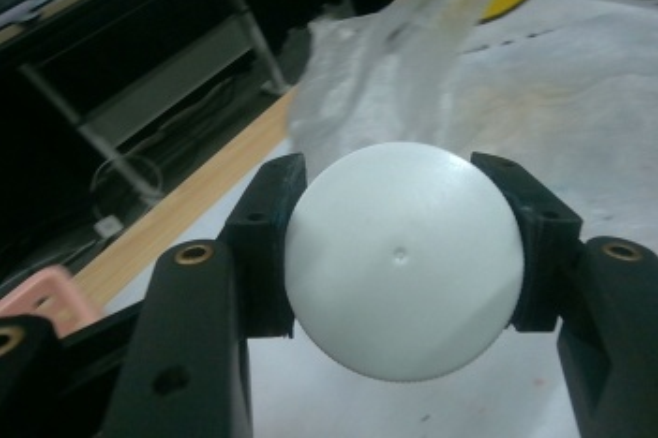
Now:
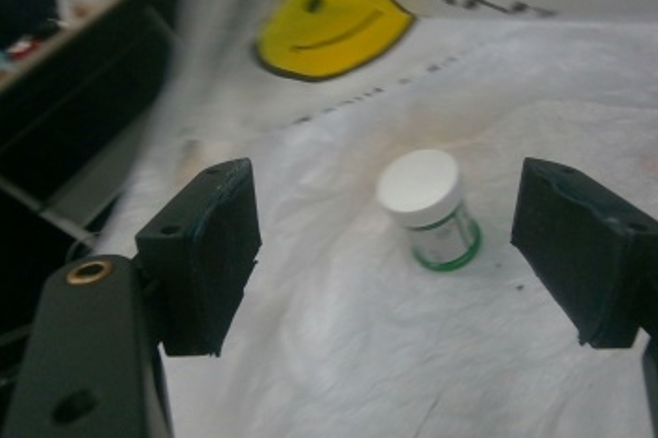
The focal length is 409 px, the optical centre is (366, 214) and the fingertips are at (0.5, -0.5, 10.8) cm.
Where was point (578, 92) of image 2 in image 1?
[657, 71]
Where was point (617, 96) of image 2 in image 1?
out of view
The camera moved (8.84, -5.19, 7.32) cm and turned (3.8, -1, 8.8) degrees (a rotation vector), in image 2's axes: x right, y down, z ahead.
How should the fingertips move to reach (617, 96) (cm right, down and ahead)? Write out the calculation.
Match in image 1: out of view, so can't triangulate
Depth by eye ≈ 24.6 cm
Right of the camera ≈ 15.3 cm
Down from the camera ≈ -7.2 cm
Offset = (right, down, depth) - fingertips = (15.3, -7.2, 24.6) - (0.5, -0.5, 10.8) = (14.8, -6.7, 13.8) cm
Would the fingertips close on that exact spot? no
